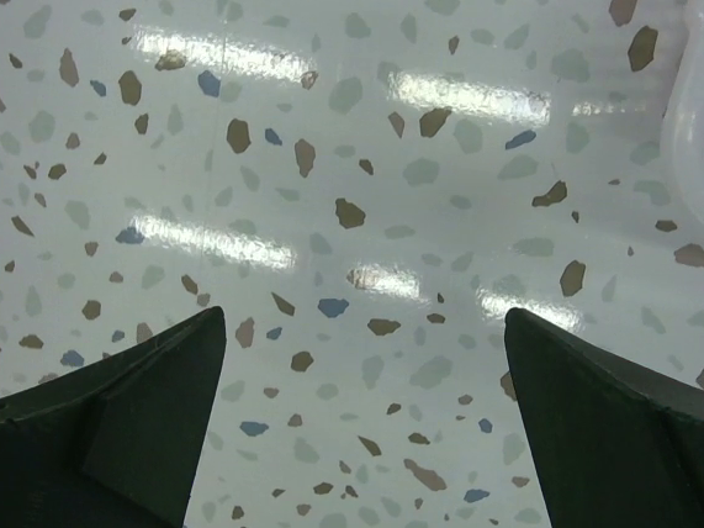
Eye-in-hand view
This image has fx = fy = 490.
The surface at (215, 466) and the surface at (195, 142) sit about 22 centimetres from each other.
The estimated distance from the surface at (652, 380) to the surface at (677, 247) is 20 centimetres.
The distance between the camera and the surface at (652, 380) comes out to 9 centimetres.
